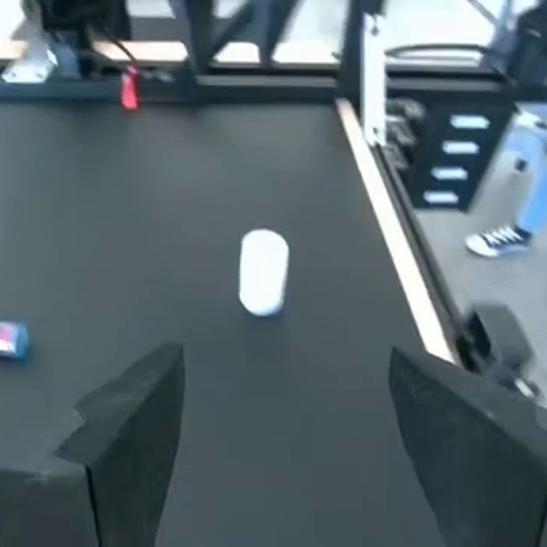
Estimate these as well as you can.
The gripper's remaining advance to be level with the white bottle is 0.24 metres.
